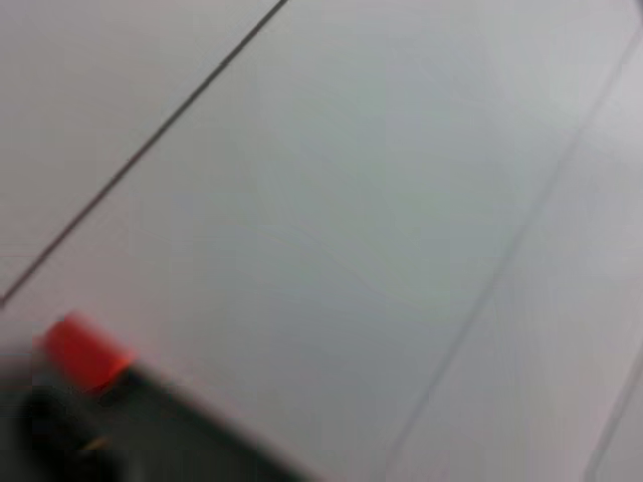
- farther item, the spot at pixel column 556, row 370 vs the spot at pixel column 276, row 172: the spot at pixel column 556, row 370
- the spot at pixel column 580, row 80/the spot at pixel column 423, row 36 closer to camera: the spot at pixel column 423, row 36
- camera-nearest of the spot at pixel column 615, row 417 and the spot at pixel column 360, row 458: the spot at pixel column 360, row 458
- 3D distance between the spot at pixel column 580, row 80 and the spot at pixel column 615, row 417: 496 millimeters
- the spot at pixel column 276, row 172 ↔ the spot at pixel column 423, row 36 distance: 235 millimeters
